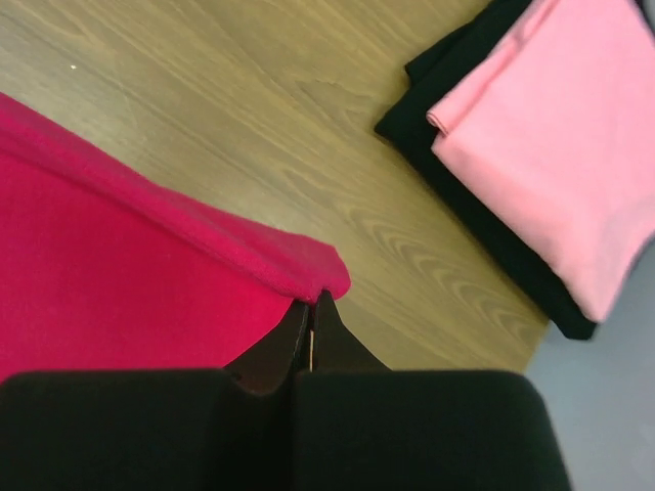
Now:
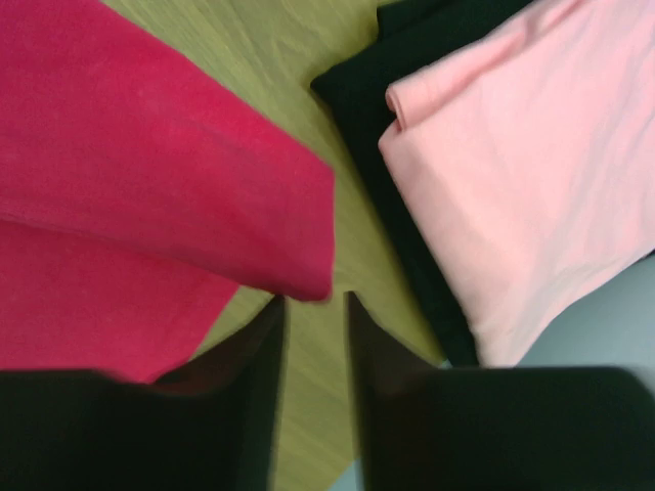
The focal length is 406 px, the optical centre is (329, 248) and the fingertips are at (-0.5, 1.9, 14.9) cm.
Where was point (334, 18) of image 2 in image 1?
[377, 83]
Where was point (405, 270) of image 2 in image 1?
[485, 244]
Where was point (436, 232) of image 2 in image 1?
[495, 199]
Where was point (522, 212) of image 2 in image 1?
[559, 166]
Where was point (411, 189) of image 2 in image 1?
[466, 174]
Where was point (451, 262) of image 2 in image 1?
[516, 218]
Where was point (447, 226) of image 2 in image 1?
[502, 192]
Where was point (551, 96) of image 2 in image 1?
[551, 77]
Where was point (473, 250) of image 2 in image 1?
[529, 204]
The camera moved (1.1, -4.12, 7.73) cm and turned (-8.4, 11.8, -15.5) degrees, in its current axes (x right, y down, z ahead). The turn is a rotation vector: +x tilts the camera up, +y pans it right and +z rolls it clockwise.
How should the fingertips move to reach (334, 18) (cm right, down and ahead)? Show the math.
Same point in image 1: (377, 83)
Lens distortion: small
With the camera's turn undone = (377, 83) rotated by (8.4, -11.8, 15.5) degrees = (348, 21)
Parallax in x = 348 - 334 = 14 px
Pixels from centre = 348 - 329 = 19 px
Depth = (focal length · move right - pixels from centre · move ahead) / parallax = (406 · 1.1 - 19 · 7.73) / 14 = (446.6 - 146.87) / 14 = 299.73 / 14 = 21.4 cm
Right of the camera = (x - centre x) · depth / focal length = (334 - 329) · 21.4 / 406 = 0.3 cm
Down from the camera = (y - centre y) · depth / focal length = (18 - 248) · 21.4 / 406 = -12.1 cm
Offset = (right, down, depth) - fingertips = (0.3, -12.1, 21.4) - (-0.5, 1.9, 14.9) = (0.8, -14.0, 6.5) cm
Would the fingertips close on that exact spot? no
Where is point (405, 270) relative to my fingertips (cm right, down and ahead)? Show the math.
Same point in image 1: (485, 244)
Lens distortion: small
With the camera's turn undone = (485, 244) rotated by (8.4, -11.8, 15.5) degrees = (400, 215)
Parallax in y = 215 - 270 = -55 px
Pixels from centre = 215 - 248 = -33 px
Depth = (focal length · move down - pixels from centre · move ahead) / parallax = (406 · (-4.12) - (-33) · 7.73) / (-55) = (-1672.72 - (-255.09)) / (-55) = -1417.63 / (-55) = 25.8 cm
Right of the camera = (x - centre x) · depth / focal length = (405 - 329) · 25.8 / 406 = 4.8 cm
Down from the camera = (y - centre y) · depth / focal length = (270 - 248) · 25.8 / 406 = 1.4 cm
Offset = (right, down, depth) - fingertips = (4.8, 1.4, 25.8) - (-0.5, 1.9, 14.9) = (5.3, -0.5, 10.9) cm
Would the fingertips close on that exact spot? no
